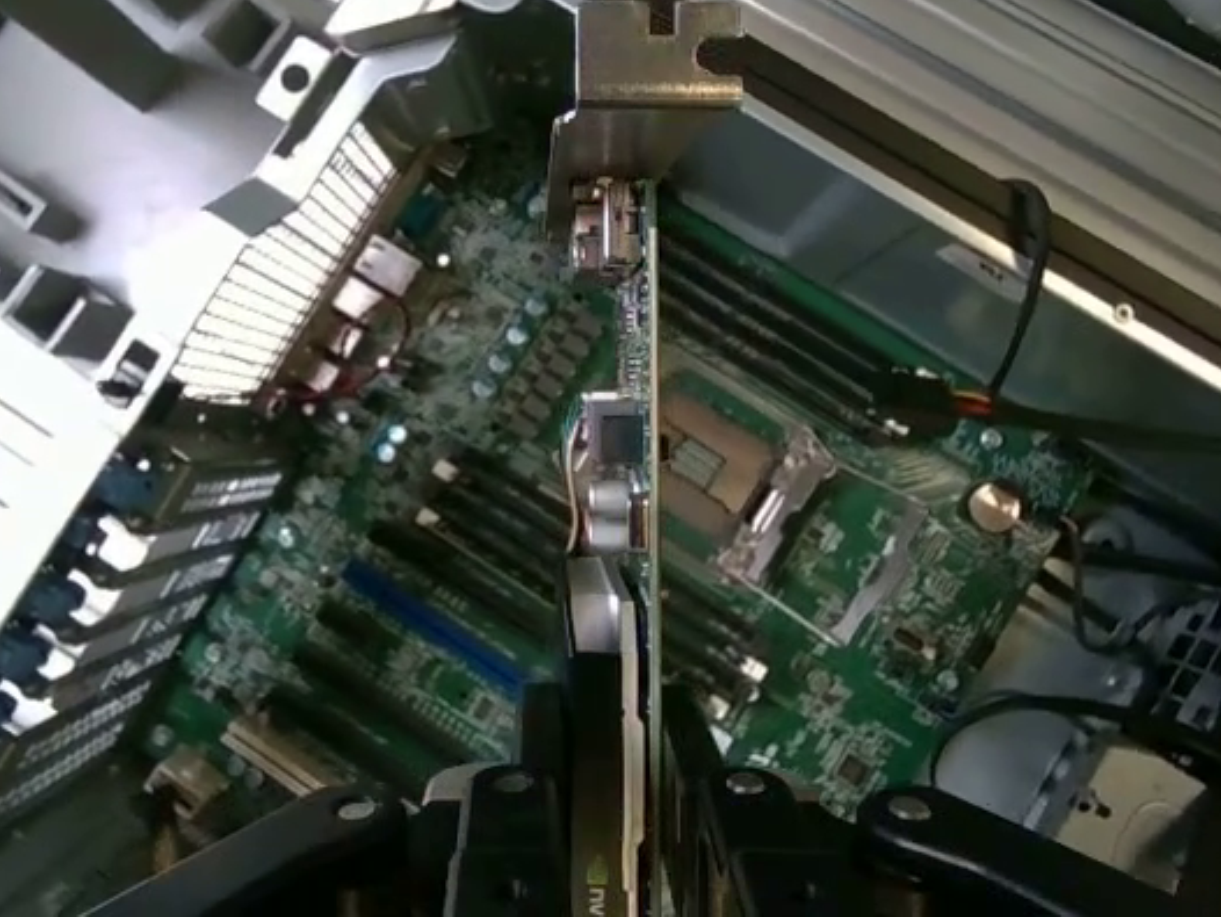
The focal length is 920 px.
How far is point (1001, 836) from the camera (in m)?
0.10
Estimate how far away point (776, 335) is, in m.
0.38
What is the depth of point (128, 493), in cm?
27.6
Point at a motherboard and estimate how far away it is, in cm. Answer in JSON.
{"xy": [848, 562], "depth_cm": 37.6}
